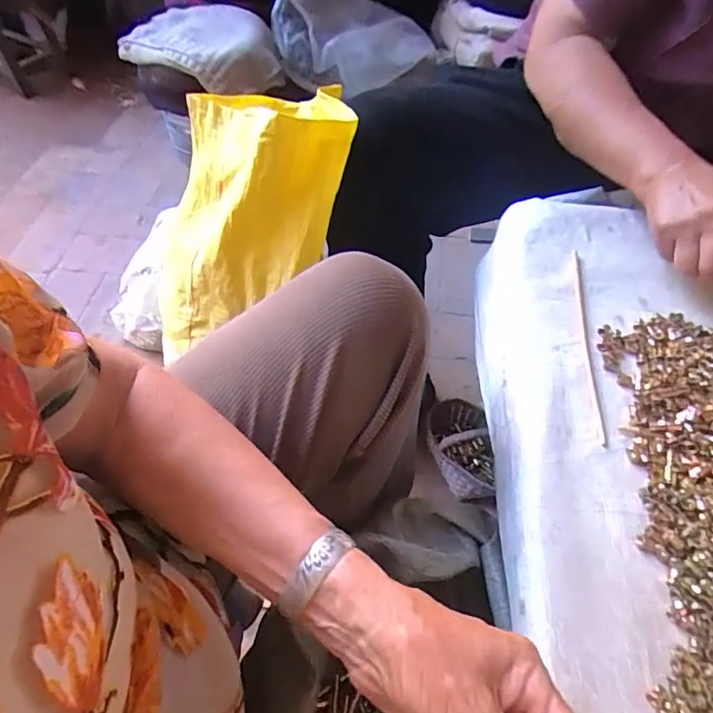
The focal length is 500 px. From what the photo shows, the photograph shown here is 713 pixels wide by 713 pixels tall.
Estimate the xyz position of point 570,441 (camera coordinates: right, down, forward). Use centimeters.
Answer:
(17.4, 6.9, 40.7)

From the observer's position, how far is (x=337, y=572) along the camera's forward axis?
0.263 metres

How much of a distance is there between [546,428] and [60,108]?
1636 millimetres

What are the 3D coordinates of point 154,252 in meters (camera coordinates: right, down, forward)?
(-0.409, -0.211, 1.004)

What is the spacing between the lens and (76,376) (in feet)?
0.786

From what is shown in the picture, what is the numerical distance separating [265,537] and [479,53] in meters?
1.329

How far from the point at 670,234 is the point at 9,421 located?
54.6cm

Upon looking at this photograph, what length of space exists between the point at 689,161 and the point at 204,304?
554 millimetres

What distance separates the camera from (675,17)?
1.781 ft

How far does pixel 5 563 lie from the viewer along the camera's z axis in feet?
0.565

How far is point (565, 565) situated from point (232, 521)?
0.235 m

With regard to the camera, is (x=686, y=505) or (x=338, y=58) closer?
(x=686, y=505)

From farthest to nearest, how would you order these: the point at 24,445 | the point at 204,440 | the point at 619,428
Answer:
the point at 619,428, the point at 204,440, the point at 24,445

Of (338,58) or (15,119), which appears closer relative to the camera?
(338,58)

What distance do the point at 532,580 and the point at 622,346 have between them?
23.8 centimetres

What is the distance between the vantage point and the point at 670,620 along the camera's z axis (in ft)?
1.107

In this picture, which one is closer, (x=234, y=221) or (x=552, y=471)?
(x=552, y=471)

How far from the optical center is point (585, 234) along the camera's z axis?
0.554 metres

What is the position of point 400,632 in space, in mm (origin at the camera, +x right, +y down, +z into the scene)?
(21, 133, 240)

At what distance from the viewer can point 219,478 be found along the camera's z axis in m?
0.288

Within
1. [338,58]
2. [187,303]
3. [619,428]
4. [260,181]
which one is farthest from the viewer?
[338,58]

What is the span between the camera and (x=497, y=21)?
110.3 cm

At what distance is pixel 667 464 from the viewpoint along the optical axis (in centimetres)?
39.9
